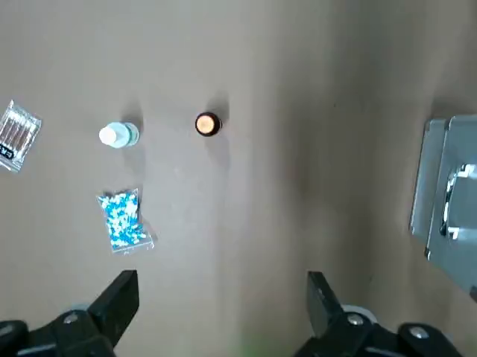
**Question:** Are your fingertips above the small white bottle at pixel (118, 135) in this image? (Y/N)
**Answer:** N.

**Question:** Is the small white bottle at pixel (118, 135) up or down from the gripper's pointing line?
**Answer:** Move up.

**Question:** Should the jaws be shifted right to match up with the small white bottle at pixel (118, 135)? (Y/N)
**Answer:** N.

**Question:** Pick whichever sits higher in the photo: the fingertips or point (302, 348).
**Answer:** The fingertips are higher in the photo.

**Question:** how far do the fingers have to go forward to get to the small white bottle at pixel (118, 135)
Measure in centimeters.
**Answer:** Roughly 36.1 centimeters ahead of the tips.

